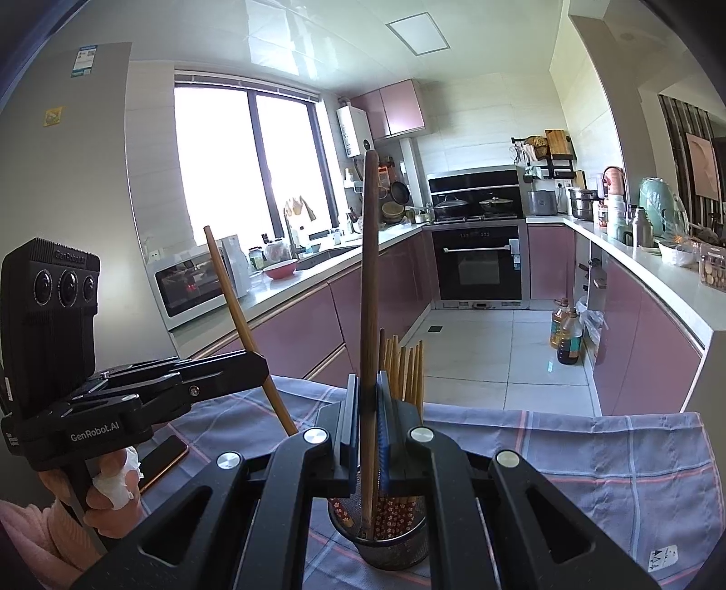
(1) Which is at a greater distance from the camera, the phone at pixel column 164, row 459 or the darker stick at pixel column 370, row 294?
Solution: The phone
(2) Give the 3D distance separating the darker stick at pixel column 370, row 294 and the surface at column 468, row 254. Report lengths in meters.
Solution: 2.36 m
(3) What's the length of the vector from the surface at column 515, row 140 to the phone at pixel column 164, row 459? Report lengths in meters.
Solution: 3.09 m
(4) depth of the surface at column 468, row 254
Report lengths in meters.
Solution: 2.22 m
(5) What's the distance to the surface at column 251, row 319 from the camera position? Report lengths in meters.
Solution: 0.89 m
(6) What's the front-to-back distance from the surface at column 315, row 267 to the surface at column 398, row 231, relative to the camera? Report lengths in meters.
Solution: 0.79 m
